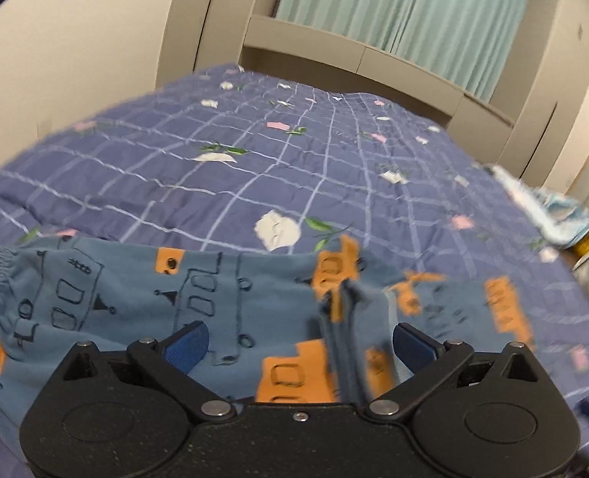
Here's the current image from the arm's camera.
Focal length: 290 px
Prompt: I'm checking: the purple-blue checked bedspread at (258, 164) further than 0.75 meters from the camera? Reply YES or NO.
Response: NO

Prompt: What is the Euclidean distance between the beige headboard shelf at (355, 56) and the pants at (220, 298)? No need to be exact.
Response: approx. 1.68 meters

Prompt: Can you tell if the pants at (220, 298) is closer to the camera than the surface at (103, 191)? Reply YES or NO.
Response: YES

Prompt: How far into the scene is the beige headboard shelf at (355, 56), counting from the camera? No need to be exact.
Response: approx. 1.39 meters

